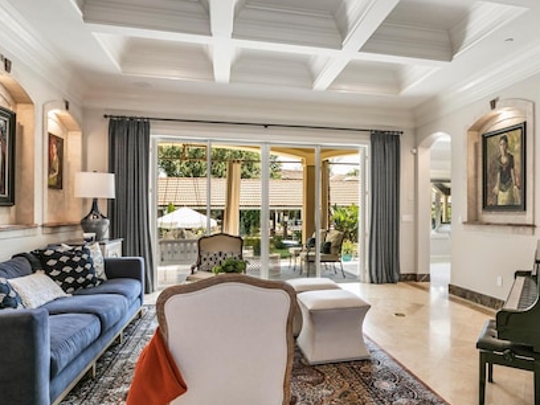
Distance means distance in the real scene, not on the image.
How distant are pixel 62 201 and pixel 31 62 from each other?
1.82 m

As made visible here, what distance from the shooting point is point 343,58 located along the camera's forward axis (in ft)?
15.2

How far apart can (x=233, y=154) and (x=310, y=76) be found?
182cm

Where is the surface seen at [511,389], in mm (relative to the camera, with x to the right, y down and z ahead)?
(1700, 1317, 2544)

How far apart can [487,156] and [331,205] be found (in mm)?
2708

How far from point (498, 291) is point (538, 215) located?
3.74ft

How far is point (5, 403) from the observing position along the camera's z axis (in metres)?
2.12

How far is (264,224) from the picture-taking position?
667 centimetres

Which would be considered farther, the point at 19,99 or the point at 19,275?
the point at 19,99

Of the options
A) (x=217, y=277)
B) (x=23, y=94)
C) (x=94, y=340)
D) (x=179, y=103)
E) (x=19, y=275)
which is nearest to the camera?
(x=217, y=277)

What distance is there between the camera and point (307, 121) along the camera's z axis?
6587 mm

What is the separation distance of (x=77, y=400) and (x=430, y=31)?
193 inches

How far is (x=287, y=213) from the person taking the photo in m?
6.79

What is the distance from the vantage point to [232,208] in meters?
6.60

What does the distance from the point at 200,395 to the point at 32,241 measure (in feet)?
11.2

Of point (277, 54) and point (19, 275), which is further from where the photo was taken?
point (277, 54)

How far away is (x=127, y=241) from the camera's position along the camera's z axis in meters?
6.04

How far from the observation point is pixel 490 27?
382 cm

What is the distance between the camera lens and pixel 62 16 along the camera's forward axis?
3.86m

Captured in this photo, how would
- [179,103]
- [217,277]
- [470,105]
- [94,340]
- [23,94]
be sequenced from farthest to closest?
[179,103], [470,105], [23,94], [94,340], [217,277]

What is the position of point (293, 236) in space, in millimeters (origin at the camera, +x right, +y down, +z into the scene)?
(431, 594, 6846)

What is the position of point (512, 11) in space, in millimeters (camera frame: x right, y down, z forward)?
(2247, -1767, 3457)

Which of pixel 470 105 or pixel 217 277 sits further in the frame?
pixel 470 105
